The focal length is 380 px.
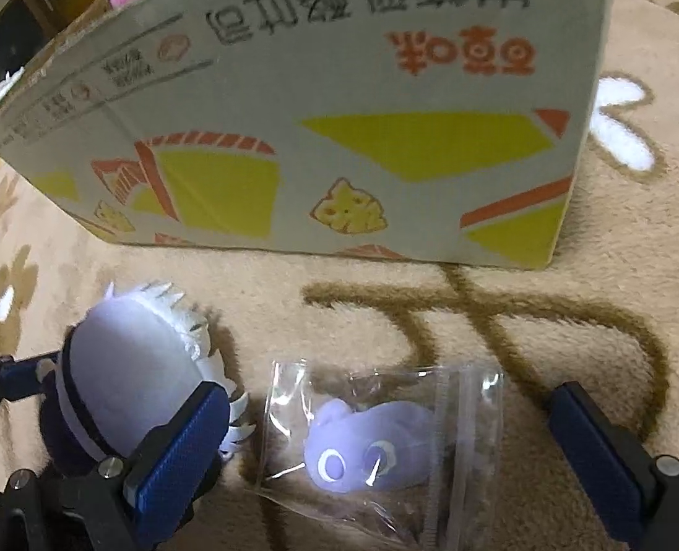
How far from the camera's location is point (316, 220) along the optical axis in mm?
121

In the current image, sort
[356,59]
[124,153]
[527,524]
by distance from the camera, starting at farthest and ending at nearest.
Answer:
1. [124,153]
2. [527,524]
3. [356,59]

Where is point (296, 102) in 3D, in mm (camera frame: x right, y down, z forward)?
(-10, -36, 75)

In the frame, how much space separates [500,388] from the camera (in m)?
0.102

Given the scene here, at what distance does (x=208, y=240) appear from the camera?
15.9 centimetres

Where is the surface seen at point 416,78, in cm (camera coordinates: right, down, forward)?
(1.3, -3.6, 6.2)

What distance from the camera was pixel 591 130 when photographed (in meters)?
0.129

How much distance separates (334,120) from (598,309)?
9.7cm

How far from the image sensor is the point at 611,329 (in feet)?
0.316

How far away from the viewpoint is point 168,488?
0.232 ft

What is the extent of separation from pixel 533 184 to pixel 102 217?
187mm

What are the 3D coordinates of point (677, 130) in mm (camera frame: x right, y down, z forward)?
(148, -67, 111)

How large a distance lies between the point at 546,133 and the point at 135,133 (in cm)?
10.7

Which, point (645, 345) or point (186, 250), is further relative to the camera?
point (186, 250)

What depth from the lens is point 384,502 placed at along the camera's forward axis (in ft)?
0.324

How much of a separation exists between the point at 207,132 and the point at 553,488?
0.137 metres

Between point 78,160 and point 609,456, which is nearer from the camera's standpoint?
point 609,456

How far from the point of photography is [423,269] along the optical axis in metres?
0.130

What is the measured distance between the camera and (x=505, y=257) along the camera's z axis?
112mm

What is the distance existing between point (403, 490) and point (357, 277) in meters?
0.074

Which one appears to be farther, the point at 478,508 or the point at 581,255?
the point at 581,255

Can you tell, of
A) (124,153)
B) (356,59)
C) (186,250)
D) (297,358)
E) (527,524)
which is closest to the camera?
(356,59)
